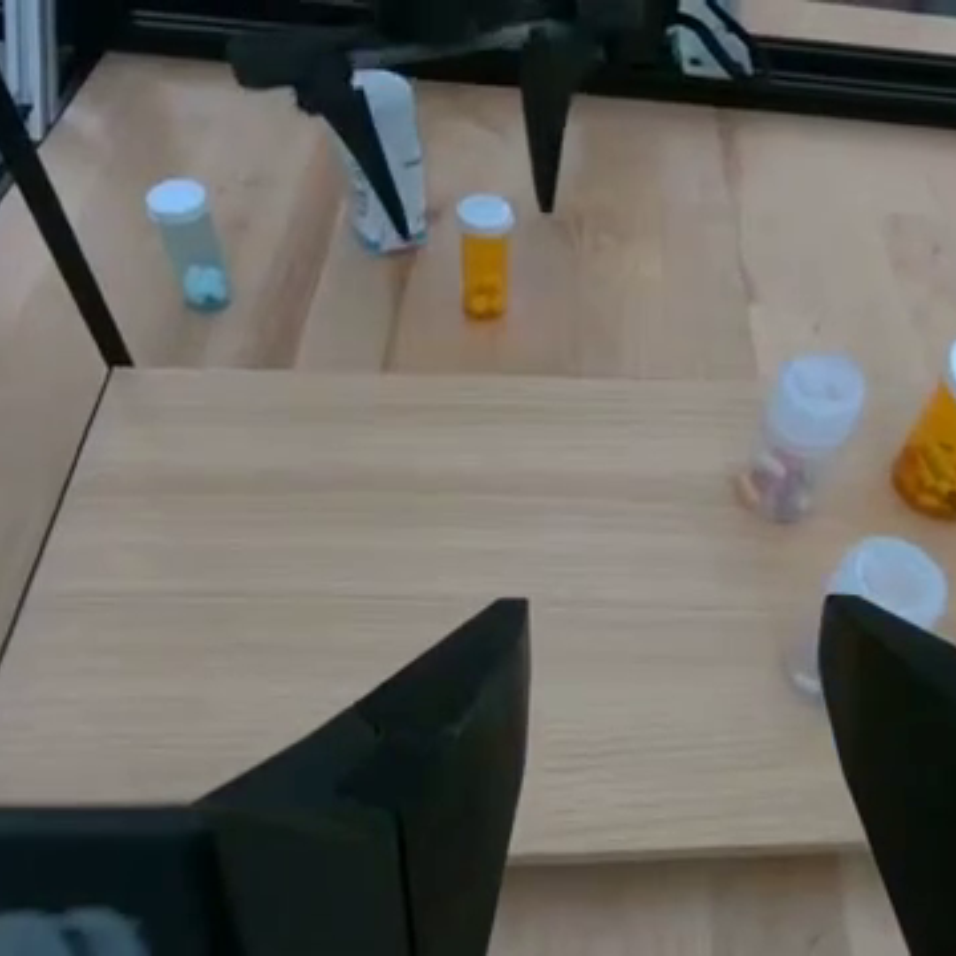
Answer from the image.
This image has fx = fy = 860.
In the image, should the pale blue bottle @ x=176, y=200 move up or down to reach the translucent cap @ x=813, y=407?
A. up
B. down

B

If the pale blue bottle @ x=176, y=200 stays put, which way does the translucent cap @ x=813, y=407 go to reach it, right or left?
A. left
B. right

A

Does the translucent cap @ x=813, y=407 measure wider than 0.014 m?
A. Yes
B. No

A

